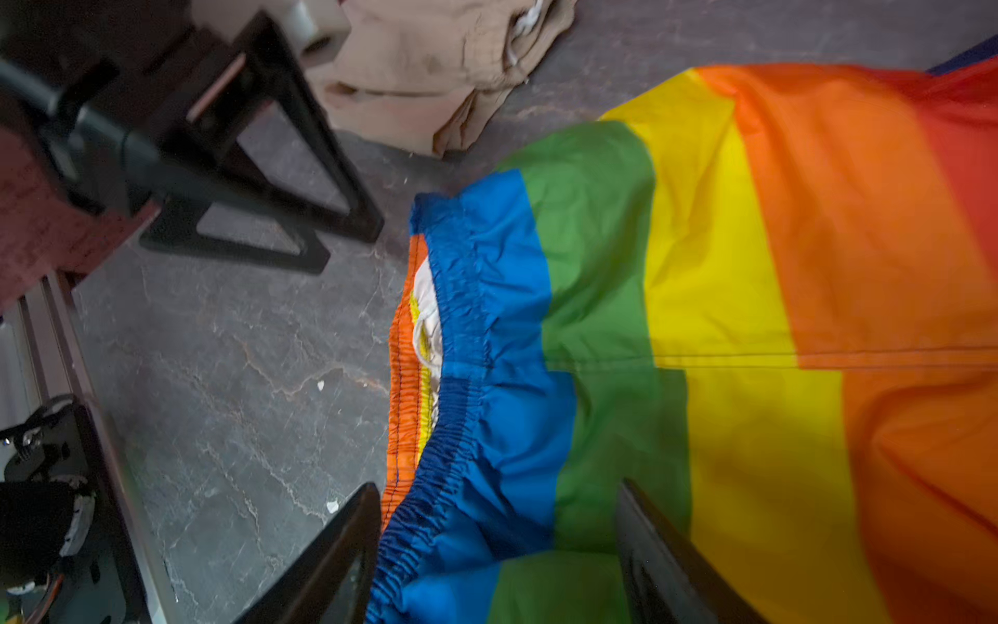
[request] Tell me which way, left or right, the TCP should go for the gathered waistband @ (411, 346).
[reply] Left
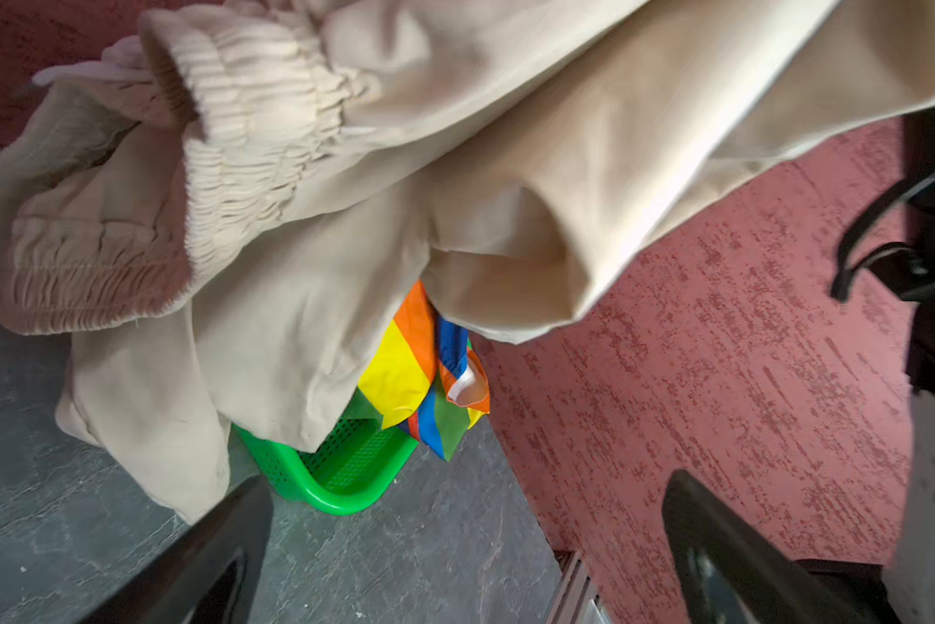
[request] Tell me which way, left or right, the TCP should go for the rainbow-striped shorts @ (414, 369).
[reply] Left
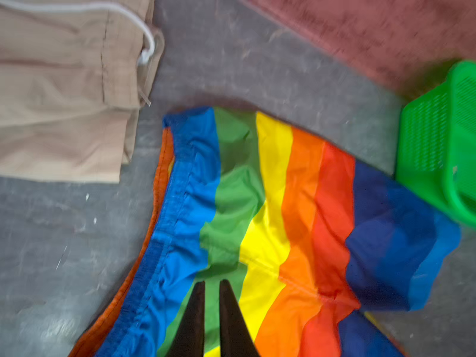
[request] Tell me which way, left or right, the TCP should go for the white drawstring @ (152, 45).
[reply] Left
